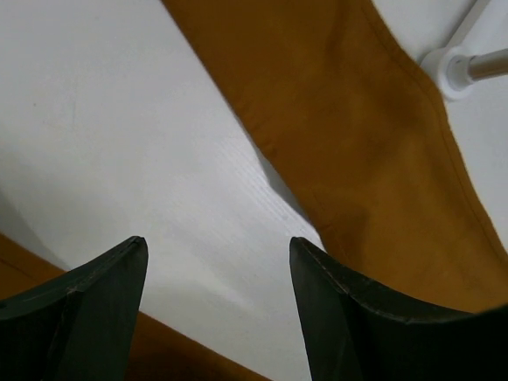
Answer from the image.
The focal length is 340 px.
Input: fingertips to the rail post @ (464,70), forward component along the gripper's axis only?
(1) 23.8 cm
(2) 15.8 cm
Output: 1
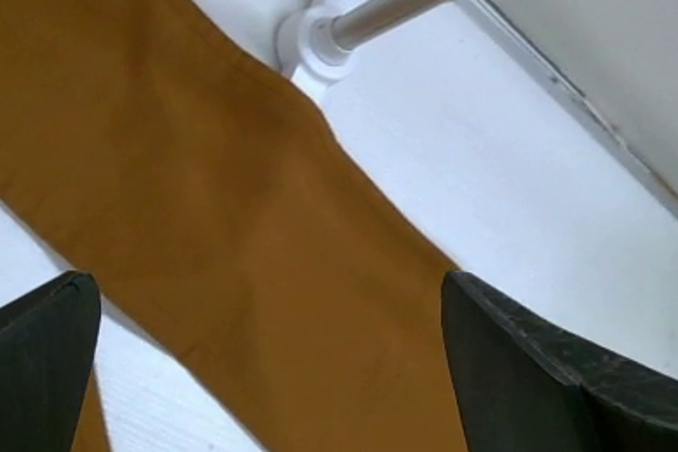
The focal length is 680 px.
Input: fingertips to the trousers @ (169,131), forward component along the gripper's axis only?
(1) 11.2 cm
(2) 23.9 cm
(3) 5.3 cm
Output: 2
